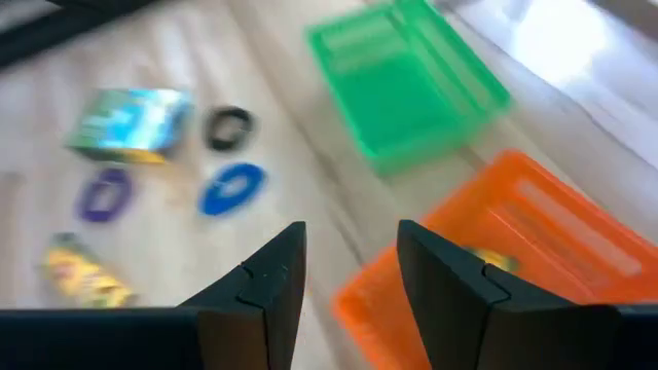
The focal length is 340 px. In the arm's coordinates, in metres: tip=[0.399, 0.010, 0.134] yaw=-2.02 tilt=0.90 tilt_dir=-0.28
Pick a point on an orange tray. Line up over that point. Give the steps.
Orange tray: at (517, 216)
Going straight down, the gripper lands at: (386, 311)
Gap right in the image ≈ 0.099 m
Gap up in the image ≈ 0.061 m
Image right, in the arm's axes = (cos(yaw), sin(yaw)) = (cos(-2.02), sin(-2.02)) = (-0.434, -0.901)
Image up, in the arm's axes = (-sin(yaw), cos(yaw)) = (0.901, -0.434)
Move = gap right × image right + gap up × image up = 0.099 × (-0.434, -0.901) + 0.061 × (0.901, -0.434) = (0.012, -0.116) m
Goal = tip + move = (0.399, 0.010) + (0.012, -0.116) = (0.411, -0.106) m
Length of the move = √(0.012² + (-0.116)²) = 0.117 m
Already lined up (within 0.02 m)? 0.117 ≥ 0.02, so no
